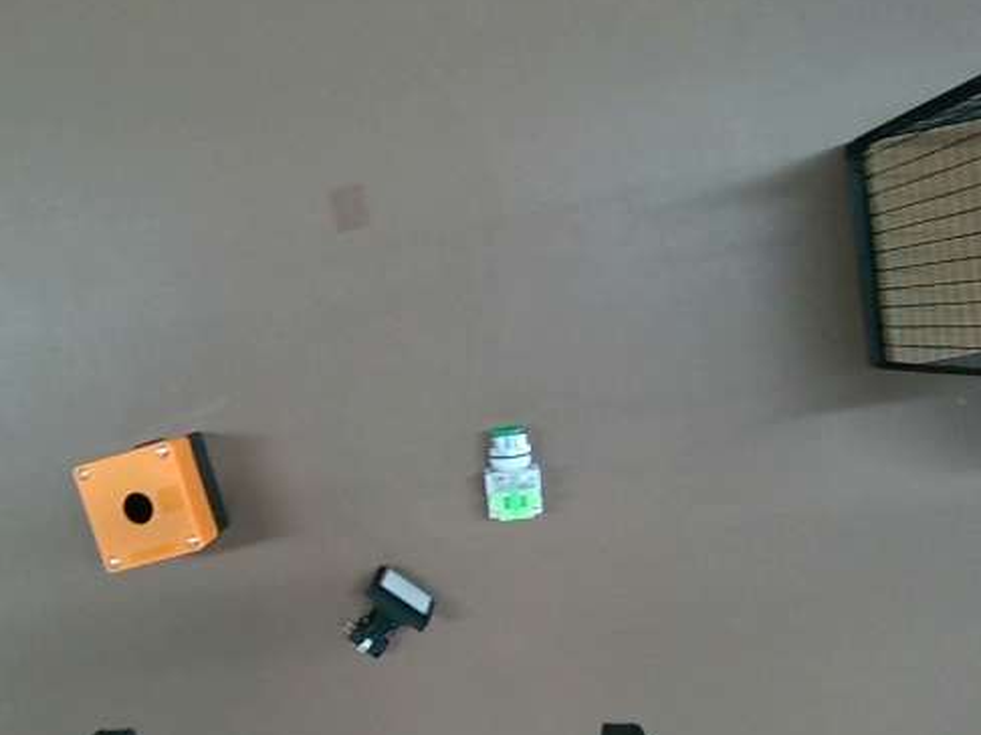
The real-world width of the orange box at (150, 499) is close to 9 centimeters.
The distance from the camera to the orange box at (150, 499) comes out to 52 centimeters.
